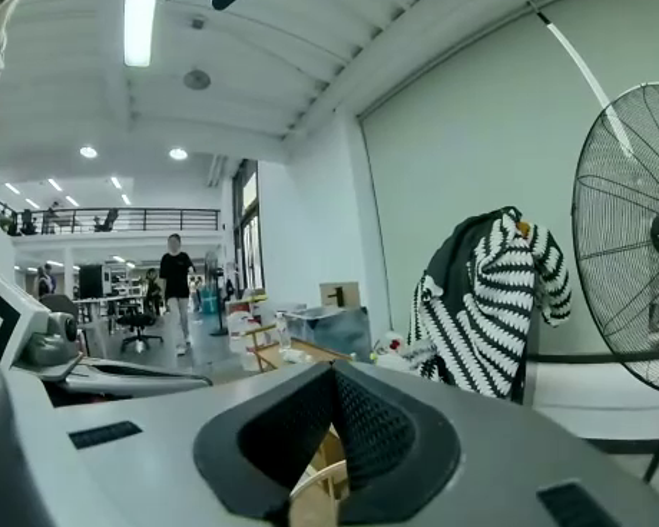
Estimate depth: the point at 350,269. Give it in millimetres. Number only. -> 1806
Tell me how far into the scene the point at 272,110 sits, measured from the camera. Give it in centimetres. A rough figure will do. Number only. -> 200
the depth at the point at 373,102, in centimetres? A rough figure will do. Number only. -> 169
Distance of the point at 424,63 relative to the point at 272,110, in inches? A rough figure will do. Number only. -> 62
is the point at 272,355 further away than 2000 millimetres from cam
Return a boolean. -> False
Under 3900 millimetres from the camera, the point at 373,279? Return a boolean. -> True
